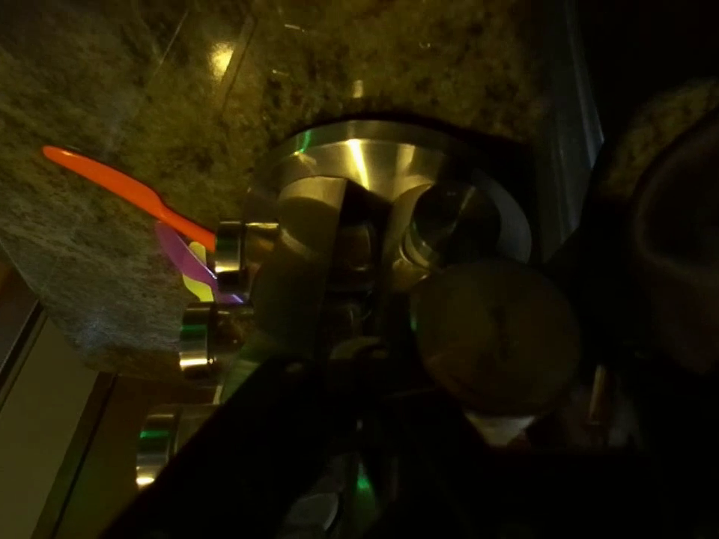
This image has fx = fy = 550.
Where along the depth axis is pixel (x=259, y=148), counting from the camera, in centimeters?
34.3 centimeters
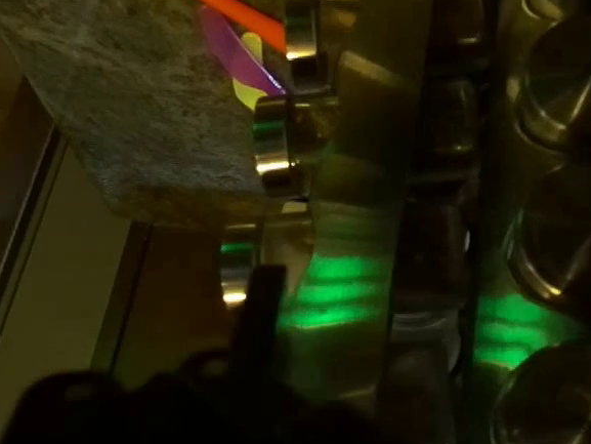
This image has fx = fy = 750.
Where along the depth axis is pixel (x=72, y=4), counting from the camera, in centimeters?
46.2 centimeters
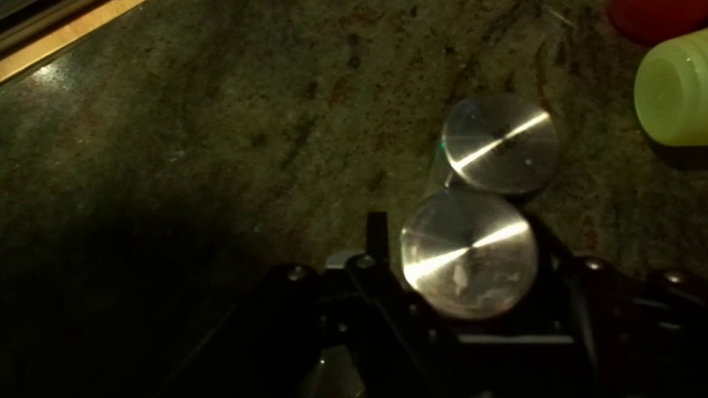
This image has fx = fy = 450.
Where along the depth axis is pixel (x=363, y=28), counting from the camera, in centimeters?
29.4 centimeters
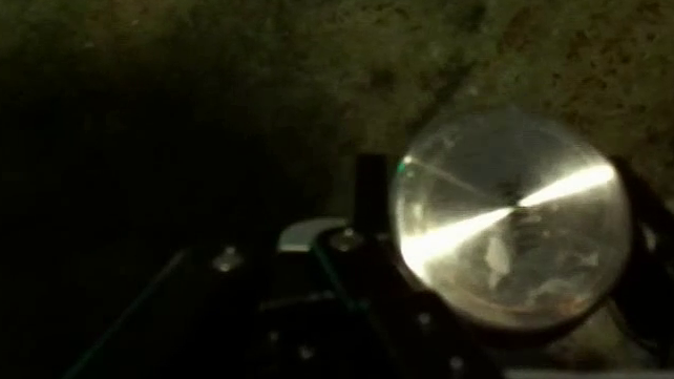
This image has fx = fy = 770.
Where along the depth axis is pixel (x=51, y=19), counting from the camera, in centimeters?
29.3 centimeters
